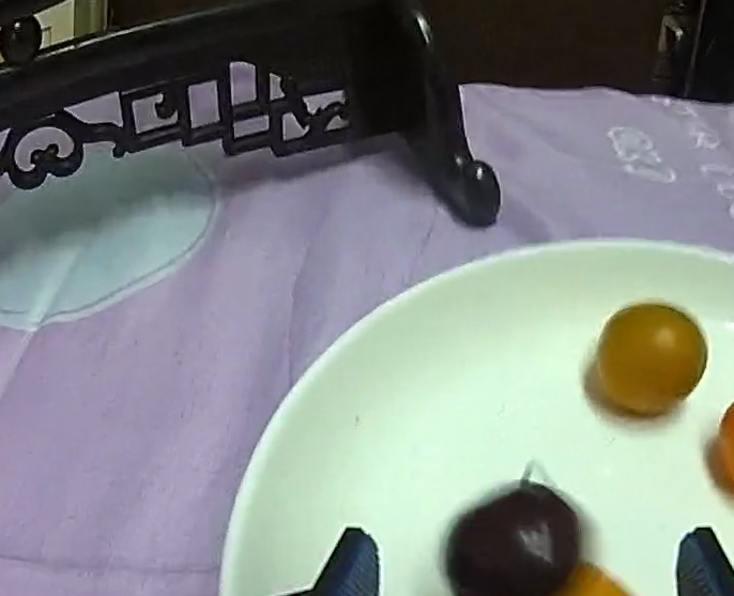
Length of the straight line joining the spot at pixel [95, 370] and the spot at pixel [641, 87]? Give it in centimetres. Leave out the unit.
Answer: 93.5
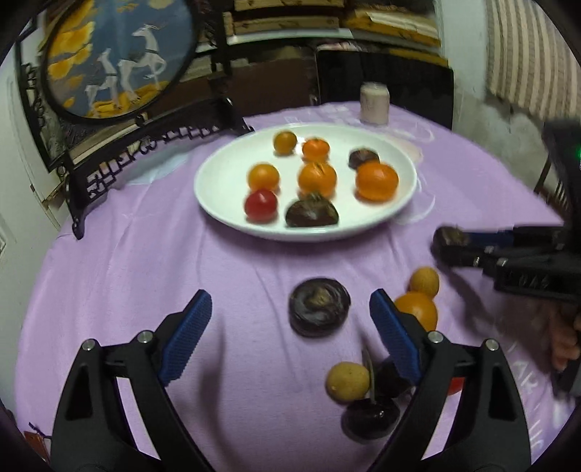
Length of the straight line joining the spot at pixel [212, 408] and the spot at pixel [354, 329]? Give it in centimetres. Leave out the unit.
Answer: 10.9
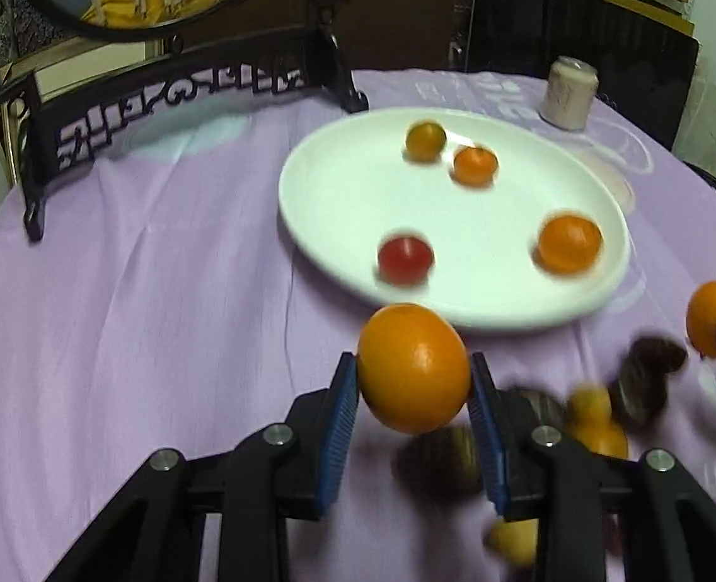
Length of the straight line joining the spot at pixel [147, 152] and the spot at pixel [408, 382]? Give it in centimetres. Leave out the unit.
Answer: 39.4
